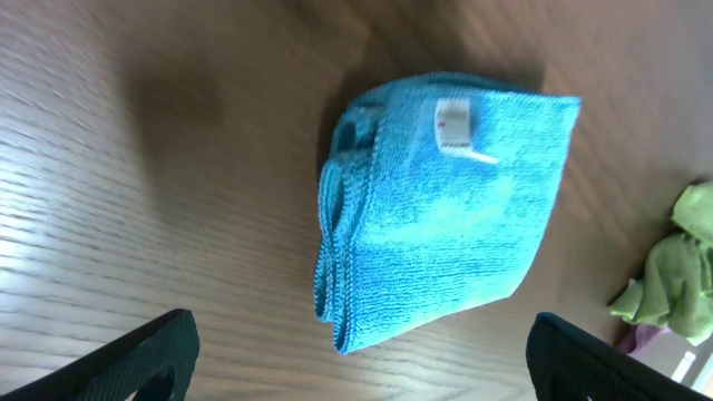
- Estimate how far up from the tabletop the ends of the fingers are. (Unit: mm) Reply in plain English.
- The tool tip's height over the tabletop is 91 mm.
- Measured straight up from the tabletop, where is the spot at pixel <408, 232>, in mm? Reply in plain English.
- Measured up from the tabletop, the spot at pixel <408, 232> is at 42 mm.
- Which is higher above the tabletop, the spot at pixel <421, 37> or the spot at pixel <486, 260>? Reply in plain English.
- The one that's higher is the spot at pixel <486, 260>.
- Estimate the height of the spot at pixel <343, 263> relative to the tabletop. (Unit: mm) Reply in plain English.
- Measured up from the tabletop, the spot at pixel <343, 263> is at 35 mm.
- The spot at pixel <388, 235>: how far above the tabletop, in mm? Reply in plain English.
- Relative to the tabletop, the height of the spot at pixel <388, 235> is 41 mm.
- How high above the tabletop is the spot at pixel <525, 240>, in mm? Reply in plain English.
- The spot at pixel <525, 240> is 47 mm above the tabletop.
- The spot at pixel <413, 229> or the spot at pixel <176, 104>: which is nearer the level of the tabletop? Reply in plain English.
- Of the spot at pixel <413, 229> and the spot at pixel <176, 104>, the spot at pixel <176, 104> is lower.
